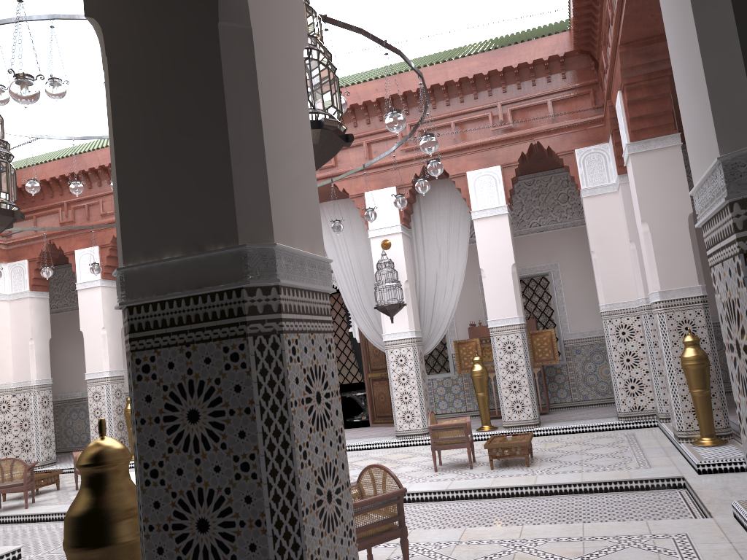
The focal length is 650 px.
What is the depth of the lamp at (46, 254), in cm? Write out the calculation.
Edges: (45, 232), (45, 278)
Physical span ≈ 32.3 cm
Span in pixels = 278 - 232 = 46 px
Distance = focal length · physical span / span in pixels = 650 · 32.3 / 46 = 456.4 cm
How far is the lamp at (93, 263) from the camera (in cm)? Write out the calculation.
Edges: (91, 228), (98, 275)
Physical span ≈ 33.6 cm
Span in pixels = √((98 - 91)² + (275 - 228)²) = 48 px
Distance = focal length · physical span / span in pixels = 650 · 33.6 / 48 = 455.0 cm
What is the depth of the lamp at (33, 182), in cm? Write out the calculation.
Edges: (33, 135), (33, 196)
Physical span ≈ 35.3 cm
Span in pixels = 196 - 135 = 61 px
Distance = focal length · physical span / span in pixels = 650 · 35.3 / 61 = 376.1 cm
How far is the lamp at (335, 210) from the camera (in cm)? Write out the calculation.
Edges: (334, 183), (337, 234)
Physical span ≈ 32.5 cm
Span in pixels = √((337 - 334)² + (234 - 183)²) = 51 px
Distance = focal length · physical span / span in pixels = 650 · 32.5 / 51 = 414.2 cm
